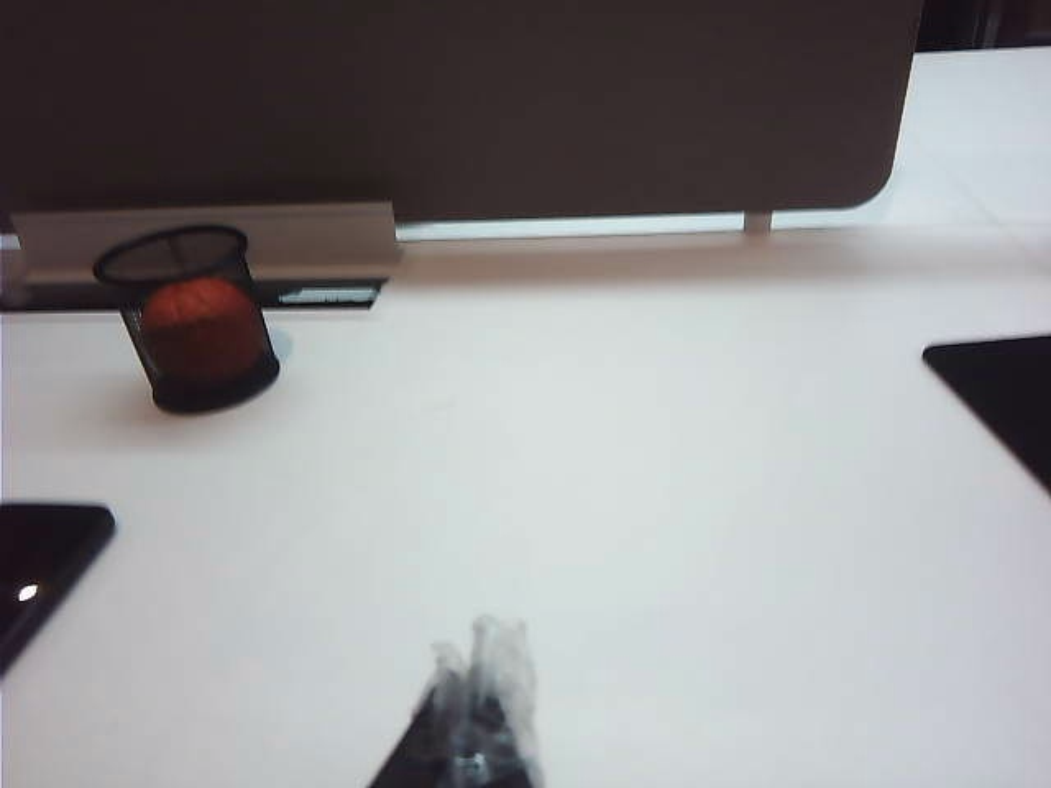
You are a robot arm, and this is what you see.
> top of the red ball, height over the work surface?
It reaches 8.2 cm.
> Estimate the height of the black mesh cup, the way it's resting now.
It stands 9.6 cm high.
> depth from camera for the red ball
Close to 47.0 cm.
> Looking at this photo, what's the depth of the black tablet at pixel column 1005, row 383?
The camera is 45.4 cm from the black tablet at pixel column 1005, row 383.
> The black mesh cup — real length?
It measures roughly 12.5 cm.
